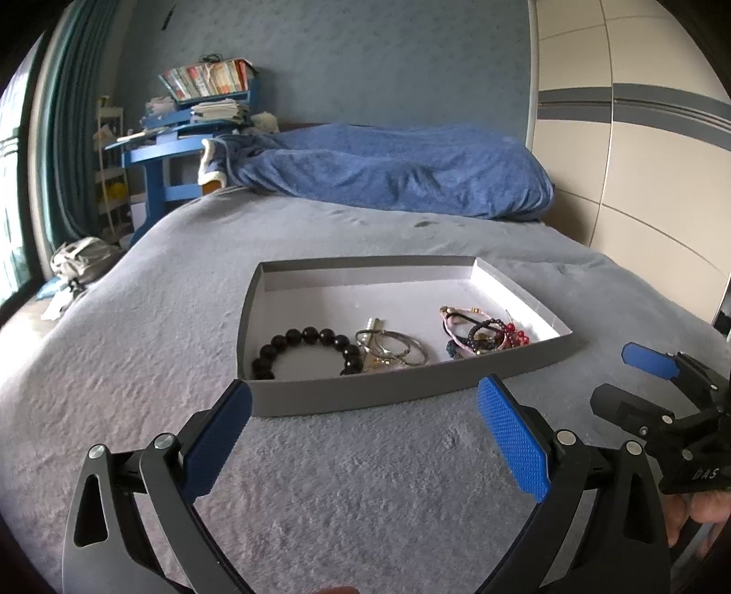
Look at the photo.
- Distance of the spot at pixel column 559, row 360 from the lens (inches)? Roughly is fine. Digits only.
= 9
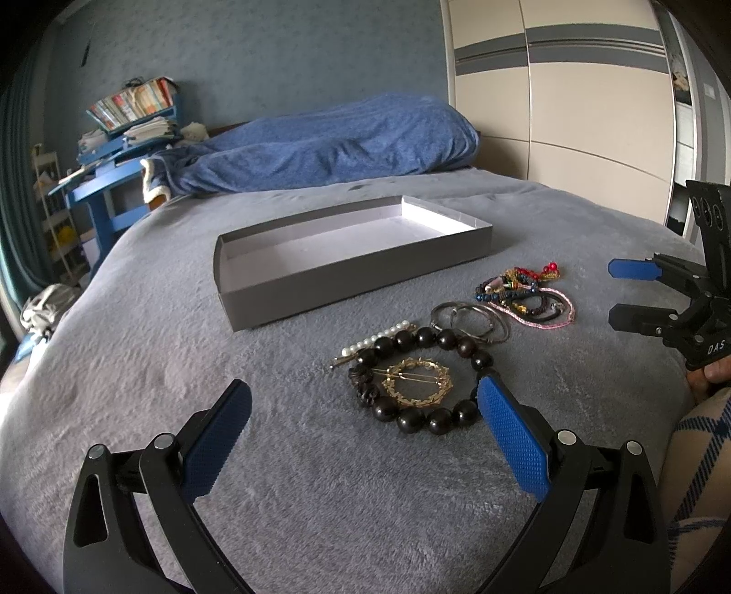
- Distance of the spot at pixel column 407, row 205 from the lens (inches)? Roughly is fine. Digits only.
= 17
